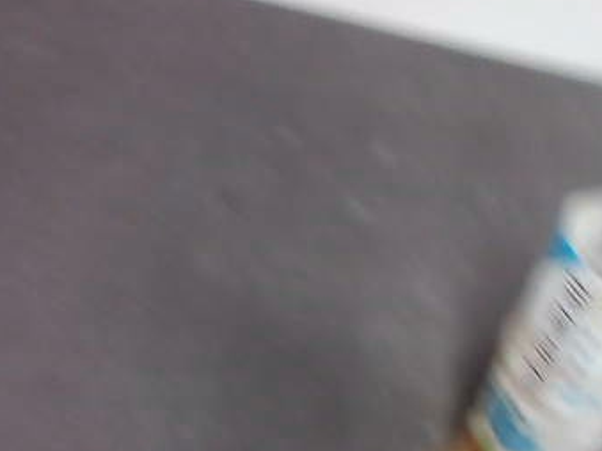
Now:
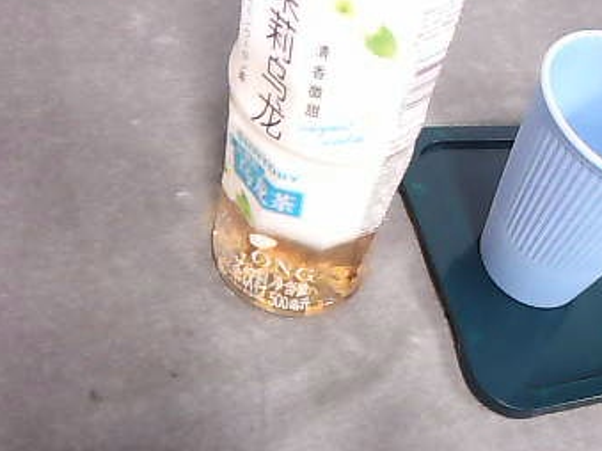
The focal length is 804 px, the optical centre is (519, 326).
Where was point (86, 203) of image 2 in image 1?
[354, 420]
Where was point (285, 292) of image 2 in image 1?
out of view
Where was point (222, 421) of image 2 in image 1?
out of view
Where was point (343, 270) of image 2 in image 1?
out of view
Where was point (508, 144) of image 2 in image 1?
out of view
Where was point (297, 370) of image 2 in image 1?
out of view
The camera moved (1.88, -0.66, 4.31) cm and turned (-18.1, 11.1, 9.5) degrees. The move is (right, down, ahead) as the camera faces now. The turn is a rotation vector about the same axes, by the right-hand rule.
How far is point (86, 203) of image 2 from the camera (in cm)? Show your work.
Match in image 1: (354, 420)
Lens distortion: small
Without the rotation = (354, 420) rotated by (18.1, -11.1, -9.5) degrees = (178, 204)
Disparity in x = 178 - 86 = 92 px
Pixels from centre = 178 - 519 = -341 px
Depth = (focal length * move right - pixels from centre * move ahead) / disparity = (804 * 1.88 - (-341) * 4.31) / 92 = (1511.52 - (-1469.71)) / 92 = 2981.23 / 92 = 32.4 cm
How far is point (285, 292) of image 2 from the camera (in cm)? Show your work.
Match in image 1: out of view, so can't triangulate
Depth ≈ 32.3 cm
